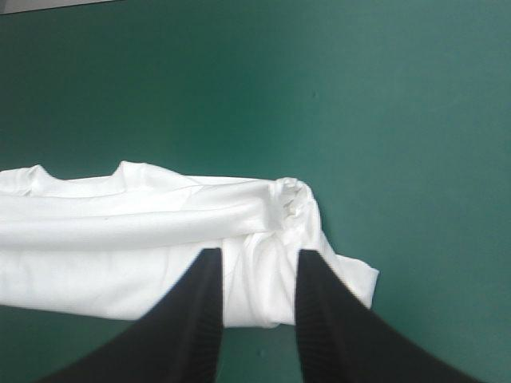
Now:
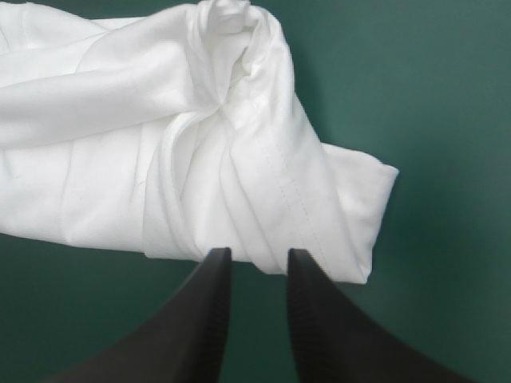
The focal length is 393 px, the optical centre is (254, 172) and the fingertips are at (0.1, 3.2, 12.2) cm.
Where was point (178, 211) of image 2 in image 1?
[256, 291]
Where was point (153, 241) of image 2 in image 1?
[234, 312]
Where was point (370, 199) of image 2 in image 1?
[365, 287]
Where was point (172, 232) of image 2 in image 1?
[250, 305]
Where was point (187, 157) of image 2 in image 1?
[256, 259]
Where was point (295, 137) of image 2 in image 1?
[323, 250]
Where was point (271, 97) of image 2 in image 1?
[307, 227]
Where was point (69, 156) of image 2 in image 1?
[167, 258]
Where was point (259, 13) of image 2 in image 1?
[301, 184]
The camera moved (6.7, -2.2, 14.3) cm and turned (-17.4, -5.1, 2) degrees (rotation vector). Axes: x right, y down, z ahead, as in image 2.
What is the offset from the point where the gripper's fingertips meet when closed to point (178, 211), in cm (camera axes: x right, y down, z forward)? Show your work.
Match in image 1: (256, 291)
Lens distortion: small
With the camera's turn undone = (256, 291) rotated by (17.4, 5.1, -2) degrees = (292, 168)
Parallax in x = 292 − 178 = 114 px
Pixels from centre = 292 − 254 = 38 px
Depth = (focal length × move right − pixels from centre × move ahead) / parallax = (393 × 6.7 − 38 × 14.3) / 114 = (2633.1 − 543.4) / 114 = 2089.7 / 114 = 18.3 cm
Right of the camera = (x − centre x) × depth / focal length = (178 − 254) × 18.3 / 393 = -3.5 cm
Down from the camera = (y − centre y) × depth / focal length = (211 − 172) × 18.3 / 393 = 1.8 cm
From the fingertips = (right, down, depth) − fingertips = (-3.5, 1.8, 18.3) − (0.1, 3.2, 12.2) = (-3.6, -1.4, 6.1) cm
Between the fingers? no
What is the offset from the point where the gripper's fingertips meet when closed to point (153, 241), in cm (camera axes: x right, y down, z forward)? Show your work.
Match in image 1: (234, 312)
Lens distortion: small
With the camera's turn undone = (234, 312) rotated by (17.4, 5.1, -2) degrees = (272, 187)
Parallax in x = 272 − 153 = 119 px
Pixels from centre = 272 − 254 = 18 px
Depth = (focal length × move right − pixels from centre × move ahead) / parallax = (393 × 6.7 − 18 × 14.3) / 119 = (2633.1 − 257.4) / 119 = 2375.7 / 119 = 20.0 cm
Right of the camera = (x − centre x) × depth / focal length = (153 − 254) × 20.0 / 393 = -5.1 cm
Down from the camera = (y − centre y) × depth / focal length = (241 − 172) × 20.0 / 393 = 3.5 cm
From the fingertips = (right, down, depth) − fingertips = (-5.1, 3.5, 20.0) − (0.1, 3.2, 12.2) = (-5.2, 0.3, 7.8) cm
Between the fingers? no
